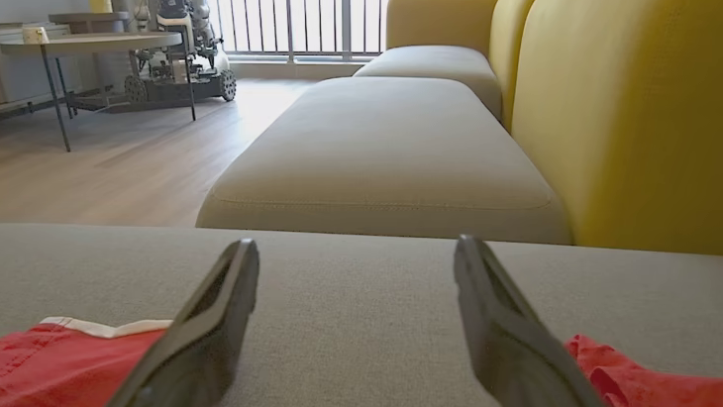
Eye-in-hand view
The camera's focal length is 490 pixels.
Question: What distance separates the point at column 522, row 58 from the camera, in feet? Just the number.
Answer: 5.0

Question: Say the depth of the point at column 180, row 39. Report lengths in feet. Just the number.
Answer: 8.0

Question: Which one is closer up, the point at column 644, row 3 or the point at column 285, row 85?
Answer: point at column 644, row 3

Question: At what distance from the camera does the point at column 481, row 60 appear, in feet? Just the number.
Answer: 7.3

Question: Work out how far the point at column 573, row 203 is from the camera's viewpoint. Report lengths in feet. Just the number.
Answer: 2.4

